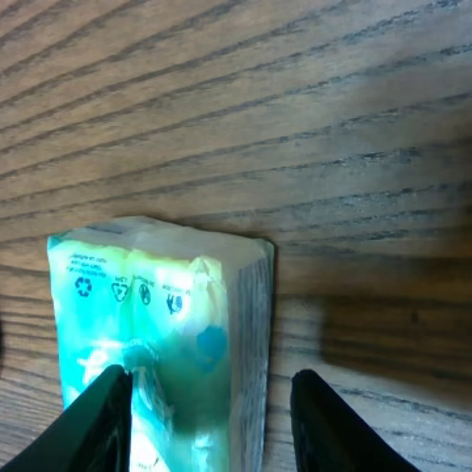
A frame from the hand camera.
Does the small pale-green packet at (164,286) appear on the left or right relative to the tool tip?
left
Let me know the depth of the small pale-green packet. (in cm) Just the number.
8.8
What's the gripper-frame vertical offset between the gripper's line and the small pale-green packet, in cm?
up: 2.5
